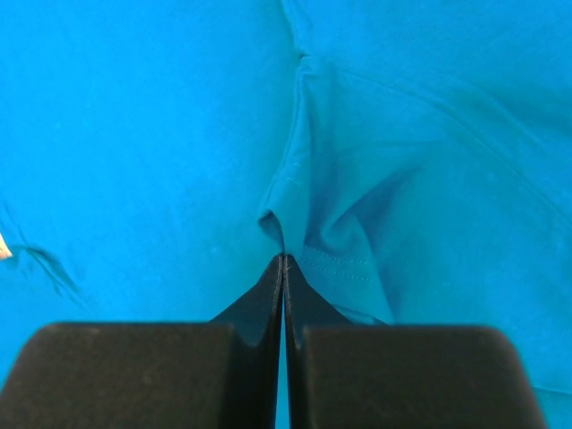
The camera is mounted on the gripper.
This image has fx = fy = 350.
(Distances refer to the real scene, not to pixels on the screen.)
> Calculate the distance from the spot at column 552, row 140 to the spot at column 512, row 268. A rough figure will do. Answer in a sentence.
My estimate is 6 centimeters.
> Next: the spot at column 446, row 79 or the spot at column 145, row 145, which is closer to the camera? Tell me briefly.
The spot at column 446, row 79, it seems.
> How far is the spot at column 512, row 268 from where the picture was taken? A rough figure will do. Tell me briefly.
Looks like 16 centimeters.
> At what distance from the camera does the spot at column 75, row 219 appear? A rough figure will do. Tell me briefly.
21 centimeters from the camera.
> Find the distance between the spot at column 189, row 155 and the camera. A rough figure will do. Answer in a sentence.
I'd estimate 19 centimeters.
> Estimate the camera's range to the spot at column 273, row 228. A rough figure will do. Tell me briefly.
Roughly 18 centimeters from the viewpoint.
